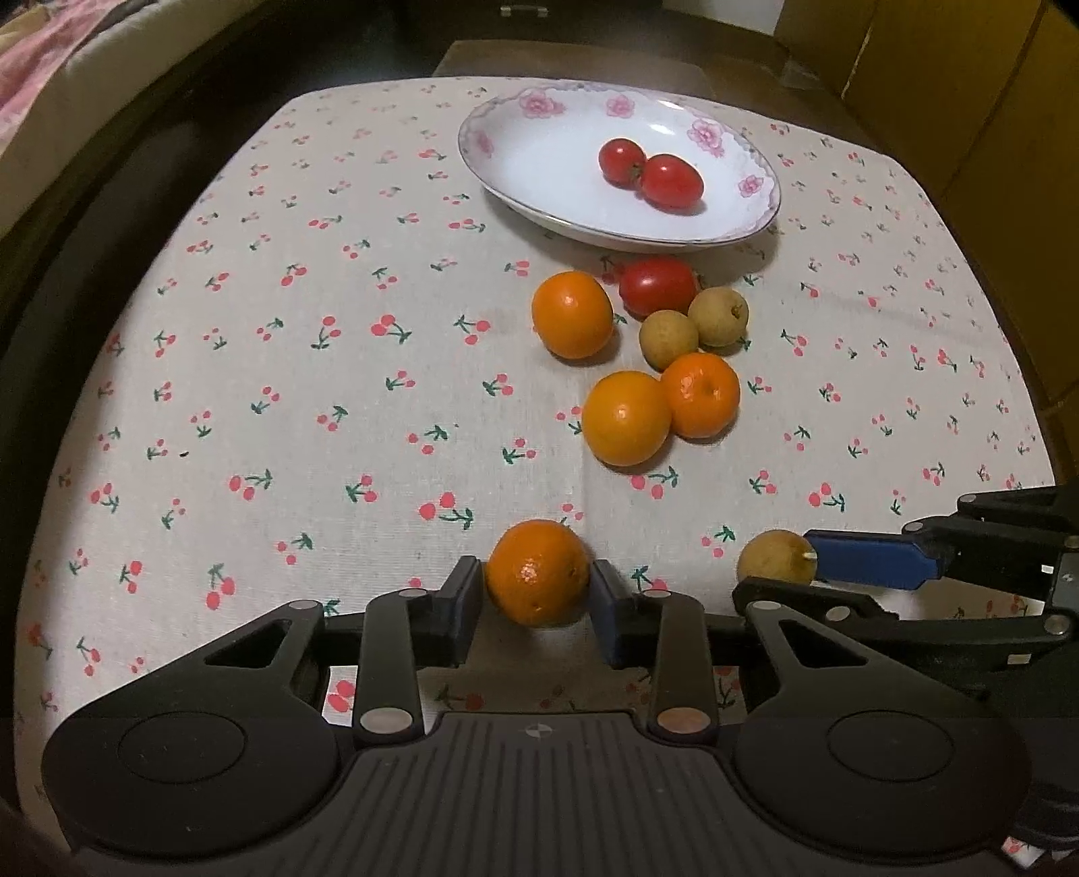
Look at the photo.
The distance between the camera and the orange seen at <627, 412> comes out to 175 mm.
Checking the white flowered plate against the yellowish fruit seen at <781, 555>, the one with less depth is the yellowish fruit.
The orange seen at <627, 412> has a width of 33 mm.
